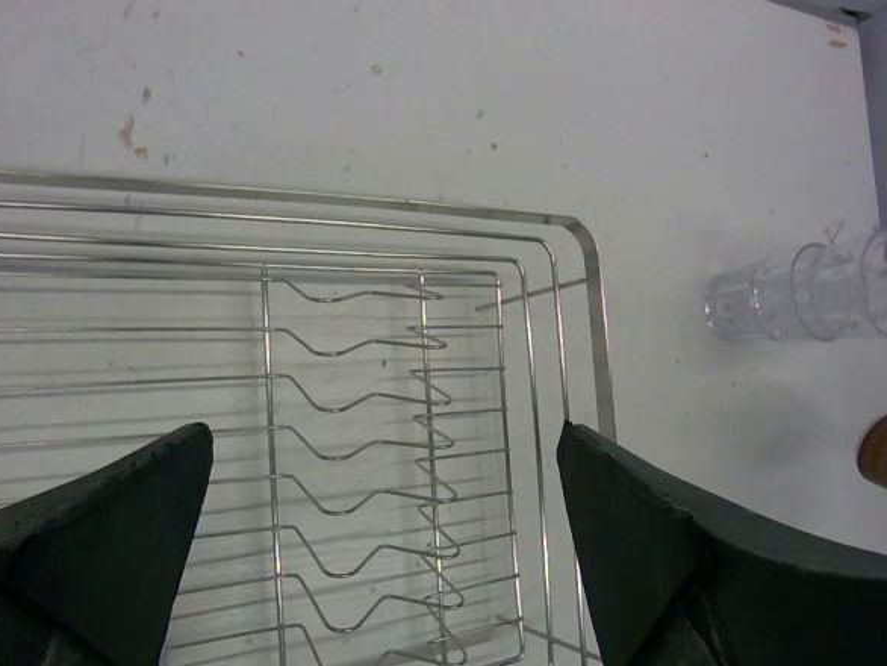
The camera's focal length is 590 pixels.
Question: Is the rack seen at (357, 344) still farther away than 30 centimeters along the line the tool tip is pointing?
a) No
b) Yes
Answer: a

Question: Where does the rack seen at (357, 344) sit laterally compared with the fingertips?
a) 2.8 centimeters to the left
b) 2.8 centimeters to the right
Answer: a

